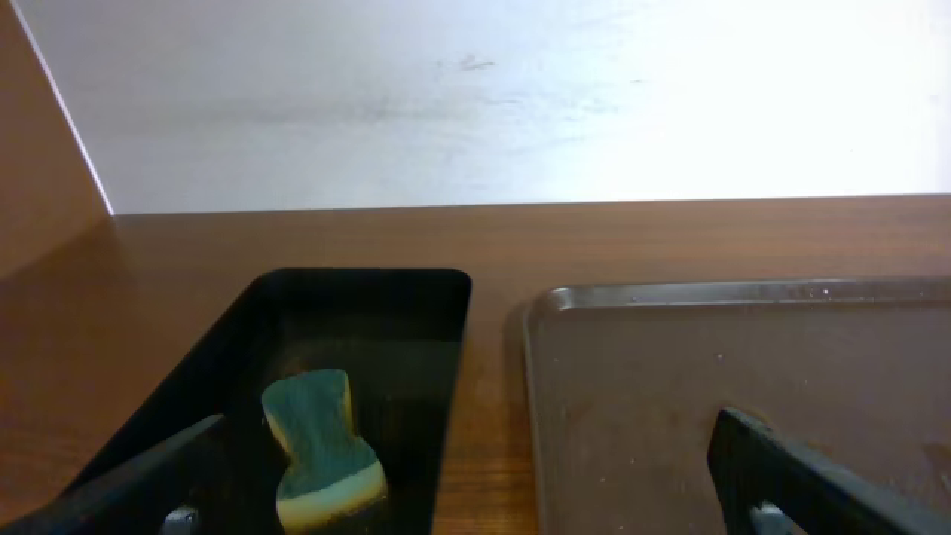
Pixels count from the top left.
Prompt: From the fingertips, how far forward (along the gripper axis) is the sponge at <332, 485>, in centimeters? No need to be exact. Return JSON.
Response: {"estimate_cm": 10}

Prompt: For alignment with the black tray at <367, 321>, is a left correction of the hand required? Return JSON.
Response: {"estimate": true}

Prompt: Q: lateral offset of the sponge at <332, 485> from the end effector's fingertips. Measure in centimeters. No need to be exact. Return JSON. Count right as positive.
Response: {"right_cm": -7}

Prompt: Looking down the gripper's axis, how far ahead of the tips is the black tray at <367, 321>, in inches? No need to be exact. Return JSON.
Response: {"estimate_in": 11}

